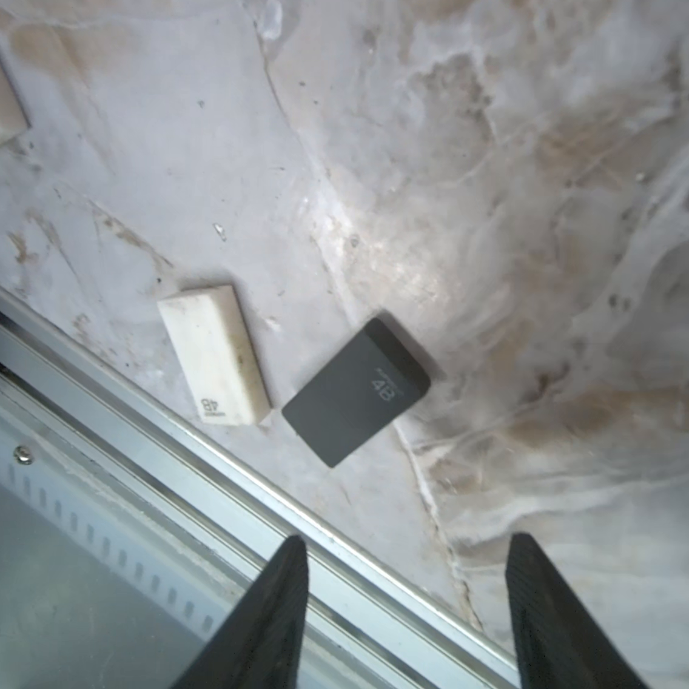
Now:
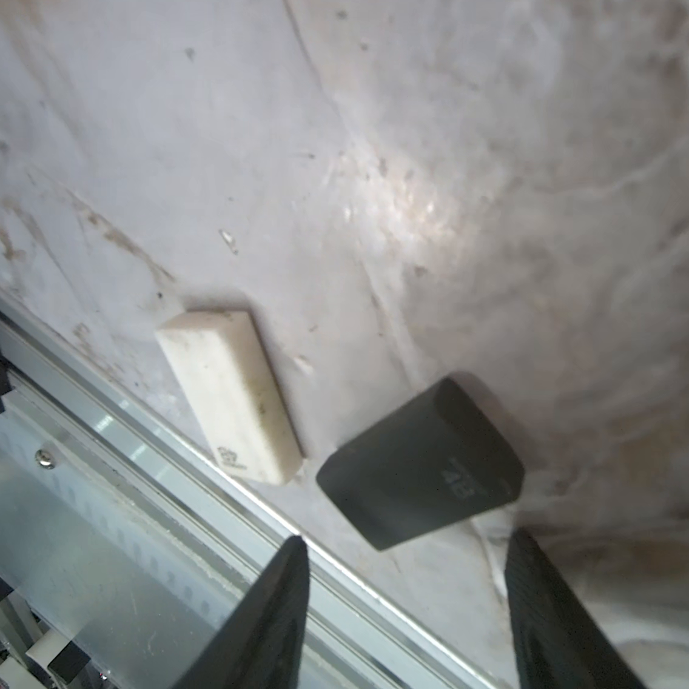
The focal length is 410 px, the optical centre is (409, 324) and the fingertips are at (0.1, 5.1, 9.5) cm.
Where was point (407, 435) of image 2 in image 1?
[348, 357]
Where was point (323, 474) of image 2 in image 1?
[288, 408]
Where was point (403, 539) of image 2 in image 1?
[346, 454]
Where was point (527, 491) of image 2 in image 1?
[434, 399]
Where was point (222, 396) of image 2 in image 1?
[209, 350]
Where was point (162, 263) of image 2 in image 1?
[164, 253]
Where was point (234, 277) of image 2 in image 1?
[222, 259]
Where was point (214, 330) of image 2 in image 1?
[207, 295]
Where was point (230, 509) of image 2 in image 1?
[205, 478]
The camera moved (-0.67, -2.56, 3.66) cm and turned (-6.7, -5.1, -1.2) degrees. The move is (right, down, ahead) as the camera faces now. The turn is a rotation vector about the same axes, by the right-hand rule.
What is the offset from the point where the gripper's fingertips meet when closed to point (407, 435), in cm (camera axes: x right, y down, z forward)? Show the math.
In image 1: (348, 357)
Lens distortion: small
With the camera's turn undone = (348, 357) rotated by (6.7, 5.1, 1.2) degrees = (385, 308)
Parallax in y = 308 - 435 = -127 px
Pixels from centre = 308 - 324 = -16 px
Depth = (focal length * move down - pixels from centre * move ahead) / parallax = (410 * (-2.56) - (-16) * 3.66) / (-127) = (-1049.6 - (-58.56)) / (-127) = -991.04 / (-127) = 7.8 cm
Right of the camera = (x - centre x) * depth / focal length = (407 - 409) * 7.8 / 410 = 0.0 cm
Down from the camera = (y - centre y) * depth / focal length = (435 - 324) * 7.8 / 410 = 2.1 cm
From the fingertips = (right, down, depth) - fingertips = (0.0, 2.1, 7.8) - (0.1, 5.1, 9.5) = (-0.1, -3.0, -1.7) cm
Is that point where the fingertips would close? no
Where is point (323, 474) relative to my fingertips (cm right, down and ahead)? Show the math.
In image 1: (288, 408)
Lens distortion: small
With the camera's turn undone = (288, 408) rotated by (6.7, 5.1, 1.2) degrees = (327, 356)
Parallax in y = 356 - 474 = -118 px
Pixels from centre = 356 - 324 = 32 px
Depth = (focal length * move down - pixels from centre * move ahead) / parallax = (410 * (-2.56) - 32 * 3.66) / (-118) = (-1049.6 - 117.12) / (-118) = -1166.72 / (-118) = 9.9 cm
Right of the camera: about -2.1 cm
Down from the camera: about 3.4 cm
From the fingertips = (right, down, depth) - fingertips = (-2.1, 3.4, 9.9) - (0.1, 5.1, 9.5) = (-2.2, -1.7, 0.4) cm
Is that point where the fingertips would close? maybe
